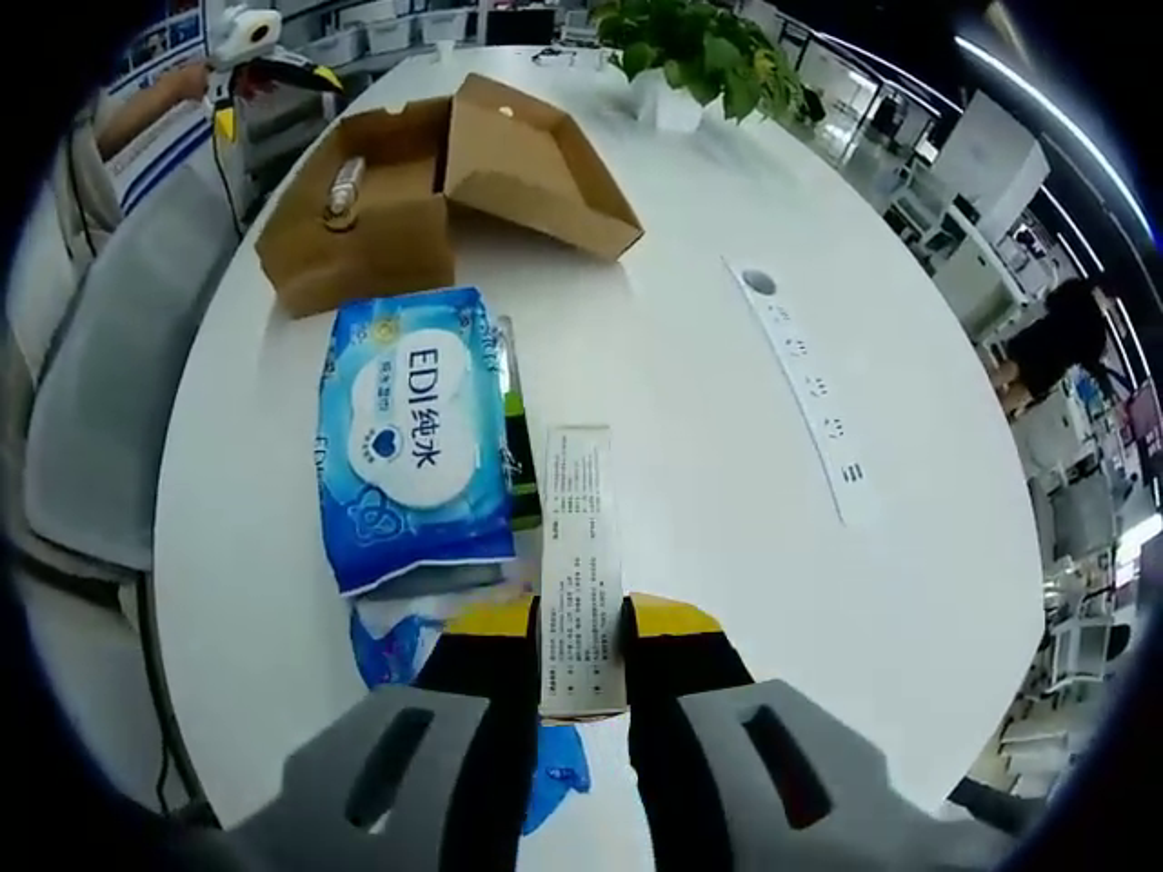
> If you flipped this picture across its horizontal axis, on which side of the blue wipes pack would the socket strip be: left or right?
right
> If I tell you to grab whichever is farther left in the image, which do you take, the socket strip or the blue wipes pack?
the blue wipes pack
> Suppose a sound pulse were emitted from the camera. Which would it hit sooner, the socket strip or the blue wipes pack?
the blue wipes pack
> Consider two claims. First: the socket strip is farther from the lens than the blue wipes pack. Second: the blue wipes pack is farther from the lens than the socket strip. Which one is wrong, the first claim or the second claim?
the second claim
